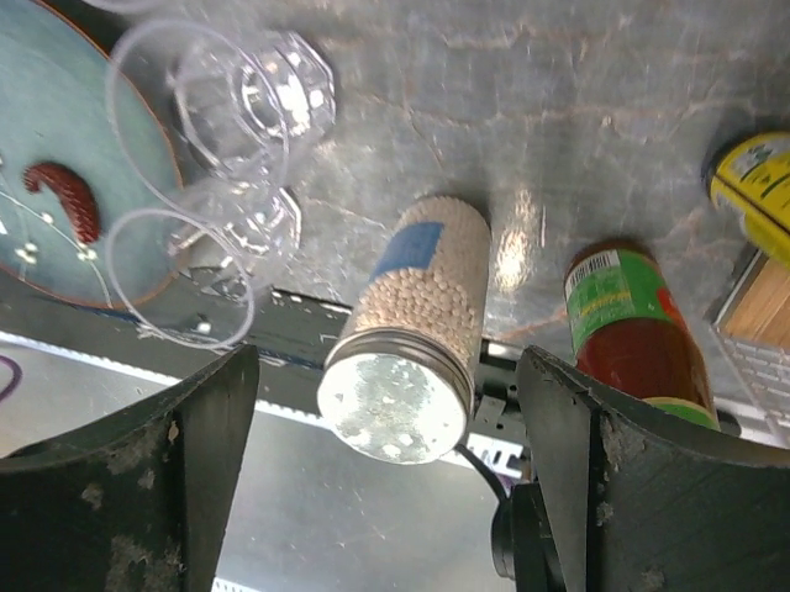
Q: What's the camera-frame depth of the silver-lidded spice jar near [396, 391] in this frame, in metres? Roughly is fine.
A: Approx. 0.17 metres.
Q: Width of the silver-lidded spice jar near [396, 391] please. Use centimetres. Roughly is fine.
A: Approx. 5 centimetres.
